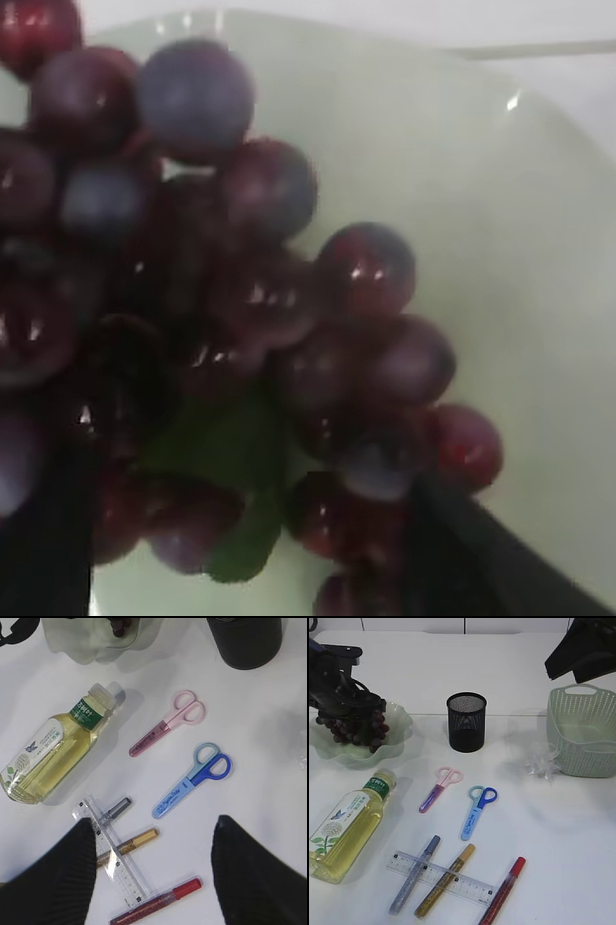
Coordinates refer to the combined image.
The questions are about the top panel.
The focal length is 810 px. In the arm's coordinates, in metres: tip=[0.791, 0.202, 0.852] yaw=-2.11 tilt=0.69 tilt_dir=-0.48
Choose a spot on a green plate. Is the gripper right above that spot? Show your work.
Green plate: pixel (591, 325)
Where the gripper would land: (250, 537)
Offset right in the image ≈ 0.076 m
Offset up in the image ≈ 0.048 m
Image right, in the arm's axes = (cos(yaw), sin(yaw)) = (cos(-2.11), sin(-2.11)) = (-0.513, -0.858)
Image up, in the arm's axes = (-sin(yaw), cos(yaw)) = (0.858, -0.513)
Move = offset right × image right + offset up × image up = 0.076 × (-0.513, -0.858) + 0.048 × (0.858, -0.513) = (0.002, -0.090) m
Target = tip + move = (0.791, 0.202) + (0.002, -0.090) = (0.793, 0.112) m
Length of the move = √(0.002² + (-0.090)²) = 0.090 m
Lined up (within 0.02 m)? 0.090 ≥ 0.02, so no
